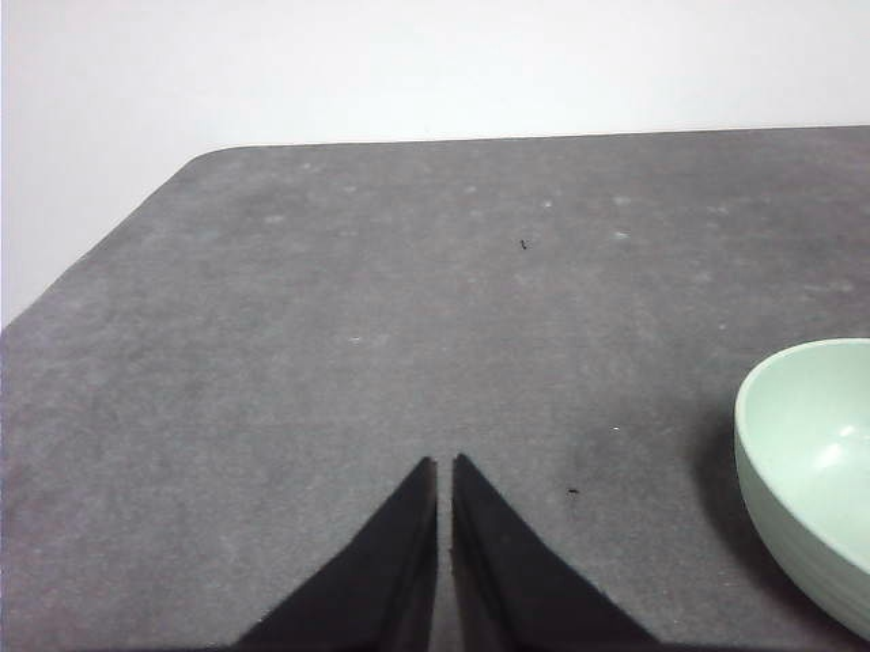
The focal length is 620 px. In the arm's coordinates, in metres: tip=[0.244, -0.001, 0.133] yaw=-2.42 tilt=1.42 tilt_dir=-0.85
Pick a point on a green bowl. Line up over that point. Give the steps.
Green bowl: pixel (816, 469)
Where the gripper would land: below the image
Offset right in the image ≈ 0.154 m
Offset up in the image ≈ 0.110 m
Image right, in the arm's axes = (cos(yaw), sin(yaw)) = (cos(-2.42), sin(-2.42)) = (-0.751, -0.661)
Image up, in the arm's axes = (-sin(yaw), cos(yaw)) = (0.661, -0.751)
Move = offset right × image right + offset up × image up = 0.154 × (-0.751, -0.661) + 0.110 × (0.661, -0.751) = (-0.043, -0.184) m
Goal = tip + move = (0.244, -0.001) + (-0.043, -0.184) = (0.201, -0.185) m
Distance to move = √((-0.043)² + (-0.184)²) = 0.189 m
Lined up already (within 0.02 m)? 0.189 ≥ 0.02, so no
